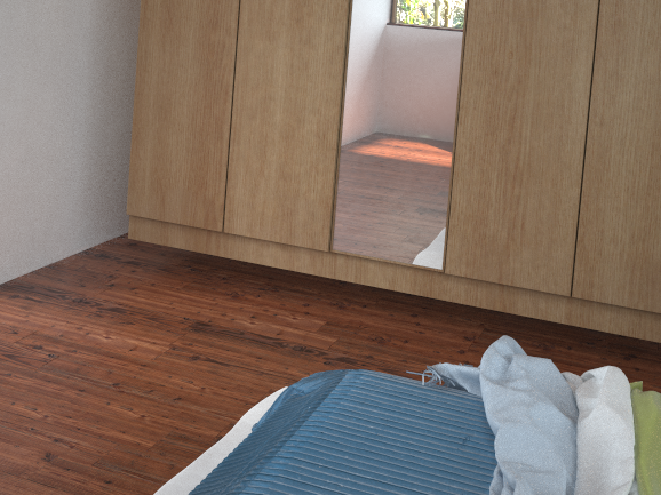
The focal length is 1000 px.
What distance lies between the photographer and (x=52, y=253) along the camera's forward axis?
4122 mm

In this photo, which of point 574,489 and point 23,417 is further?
point 23,417

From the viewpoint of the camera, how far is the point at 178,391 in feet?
10.1

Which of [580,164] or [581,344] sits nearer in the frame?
[580,164]

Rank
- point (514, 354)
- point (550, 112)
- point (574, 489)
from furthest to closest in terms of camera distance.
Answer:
point (550, 112), point (514, 354), point (574, 489)

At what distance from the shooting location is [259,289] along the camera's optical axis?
406 cm

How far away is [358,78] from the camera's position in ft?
12.0

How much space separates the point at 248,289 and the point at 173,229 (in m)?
0.39

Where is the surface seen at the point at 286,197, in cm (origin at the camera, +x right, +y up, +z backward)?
(-17, 19, -384)

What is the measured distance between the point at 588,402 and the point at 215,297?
1.89 metres

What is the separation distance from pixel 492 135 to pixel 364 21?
0.62m

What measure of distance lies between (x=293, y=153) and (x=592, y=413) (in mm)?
1851

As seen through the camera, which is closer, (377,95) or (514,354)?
(514,354)

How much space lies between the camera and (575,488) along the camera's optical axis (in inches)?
80.4

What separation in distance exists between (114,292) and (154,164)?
0.53 m

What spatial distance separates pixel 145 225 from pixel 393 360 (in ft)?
4.05

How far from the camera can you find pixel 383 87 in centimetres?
363

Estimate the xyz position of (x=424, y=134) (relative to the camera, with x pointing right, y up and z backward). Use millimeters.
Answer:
(342, 406, -3621)

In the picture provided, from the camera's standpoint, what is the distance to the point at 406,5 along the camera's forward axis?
353cm

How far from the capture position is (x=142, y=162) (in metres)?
4.02

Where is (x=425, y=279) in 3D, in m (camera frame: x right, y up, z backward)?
(0.35, -0.11, -3.77)

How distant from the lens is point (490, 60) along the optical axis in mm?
3469

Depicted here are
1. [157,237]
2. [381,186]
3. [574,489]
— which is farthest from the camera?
[157,237]
